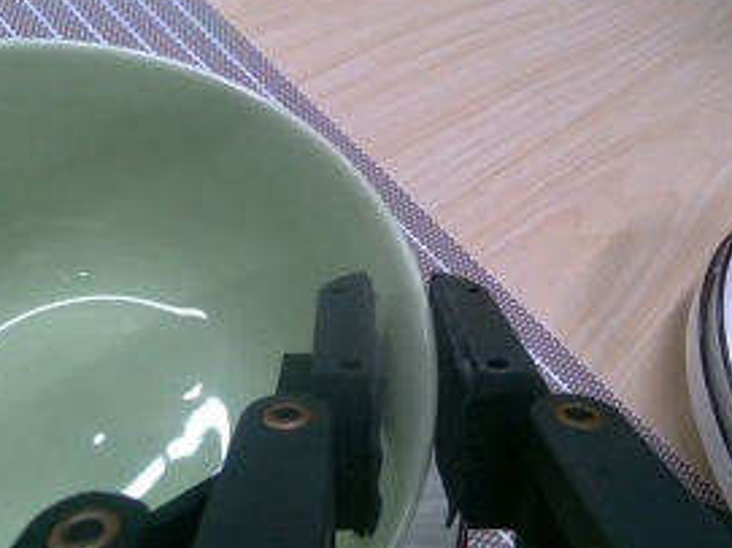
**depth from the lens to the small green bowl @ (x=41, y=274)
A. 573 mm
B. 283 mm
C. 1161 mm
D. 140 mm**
D. 140 mm

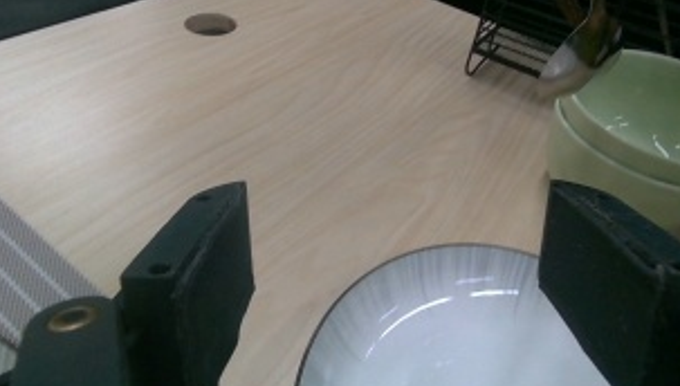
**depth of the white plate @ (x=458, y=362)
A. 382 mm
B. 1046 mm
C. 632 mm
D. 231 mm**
D. 231 mm

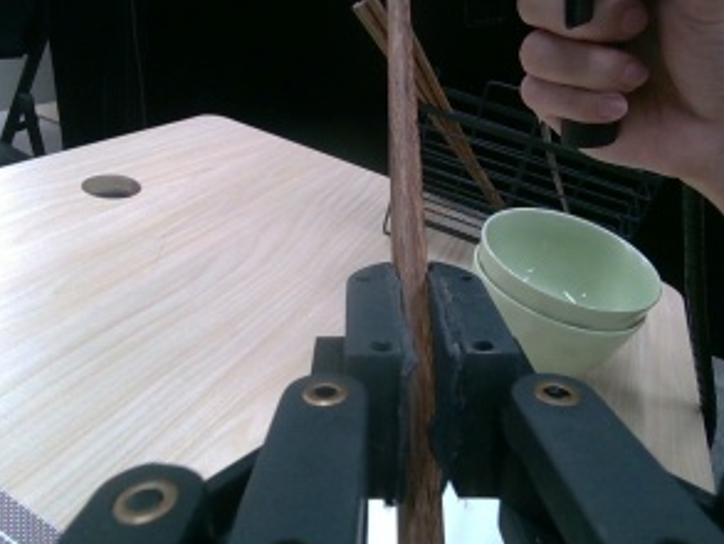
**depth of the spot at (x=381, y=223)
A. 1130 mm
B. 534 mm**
B. 534 mm

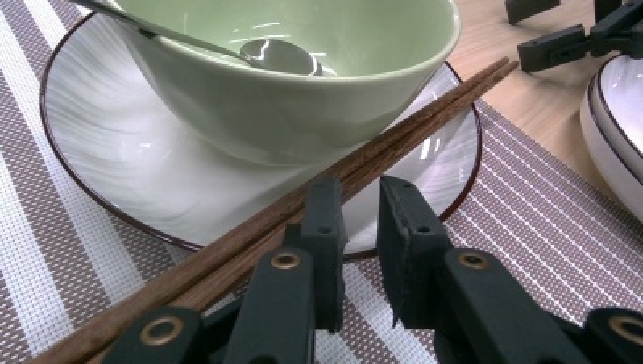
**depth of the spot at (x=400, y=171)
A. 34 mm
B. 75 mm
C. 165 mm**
C. 165 mm

